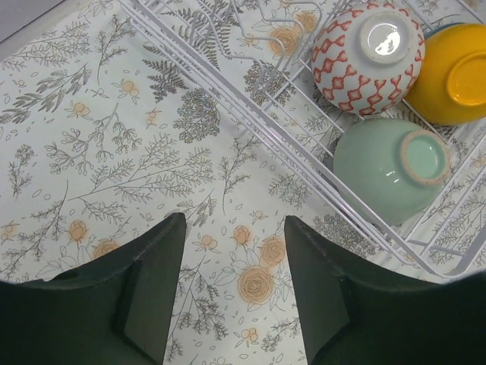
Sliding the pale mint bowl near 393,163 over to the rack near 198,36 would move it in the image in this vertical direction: up.
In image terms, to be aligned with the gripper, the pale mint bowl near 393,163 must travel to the left.
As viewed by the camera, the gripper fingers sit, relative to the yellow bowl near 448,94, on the left.
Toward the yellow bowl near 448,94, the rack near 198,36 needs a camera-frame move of 265 mm to the right, 83 mm down and 46 mm back.
